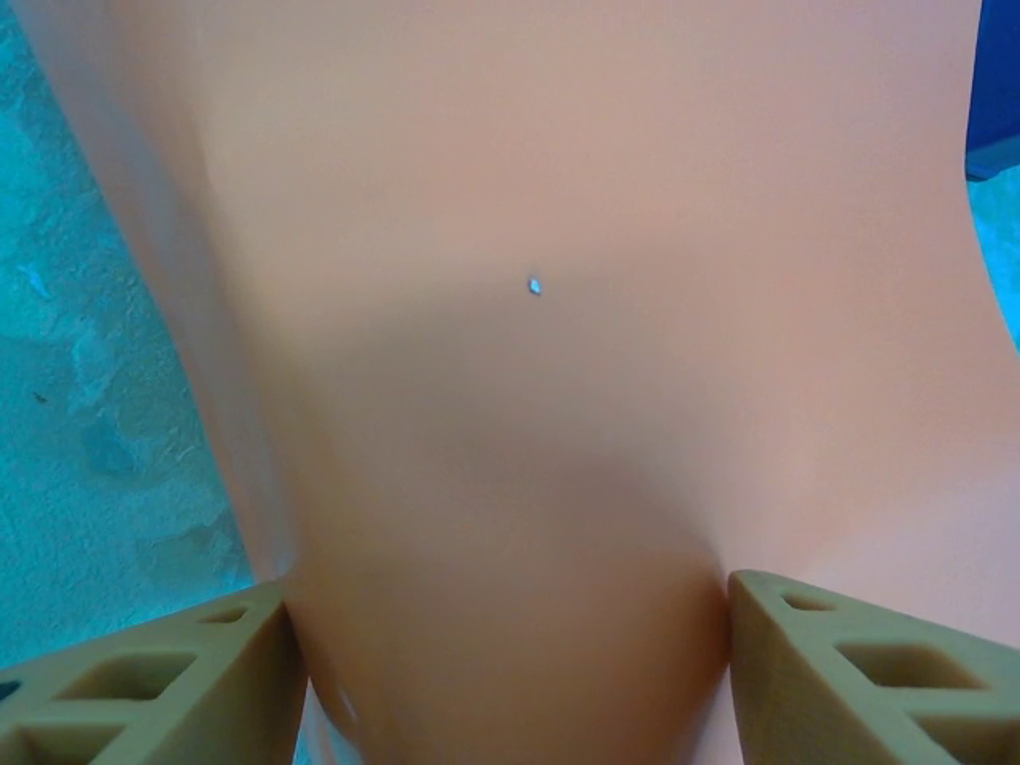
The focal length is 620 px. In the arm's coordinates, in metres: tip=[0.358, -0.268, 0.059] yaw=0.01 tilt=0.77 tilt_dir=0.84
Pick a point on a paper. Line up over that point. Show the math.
Paper: pixel (526, 319)
Spot straight below the gripper: (508, 605)
Offset right in the image ≈ 0.001 m
Offset up in the image ≈ 0.043 m
Image right, in the arm's axes = (cos(yaw), sin(yaw)) = (cos(0.01), sin(0.01)) = (1.000, 0.010)
Image up, in the arm's axes = (-sin(yaw), cos(yaw)) = (-0.010, 1.000)
Move = offset right · image right + offset up · image up = 0.001 · (1.000, 0.010) + 0.043 · (-0.010, 1.000) = (0.001, 0.043) m
Target = tip + move = (0.358, -0.268) + (0.001, 0.043) = (0.359, -0.225) m
Length of the move = √(0.001² + 0.043²) = 0.043 m
Lined up to begin with (within 0.02 m)? 0.043 ≥ 0.02, so no
